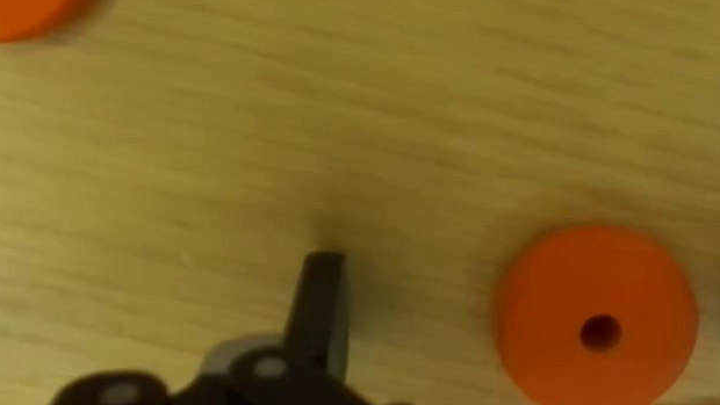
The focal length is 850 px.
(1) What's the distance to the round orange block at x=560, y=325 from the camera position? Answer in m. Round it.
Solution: Approximately 0.15m.
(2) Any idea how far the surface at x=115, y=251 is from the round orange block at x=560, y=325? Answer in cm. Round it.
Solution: About 8cm apart.
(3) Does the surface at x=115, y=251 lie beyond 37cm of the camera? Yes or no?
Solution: No.
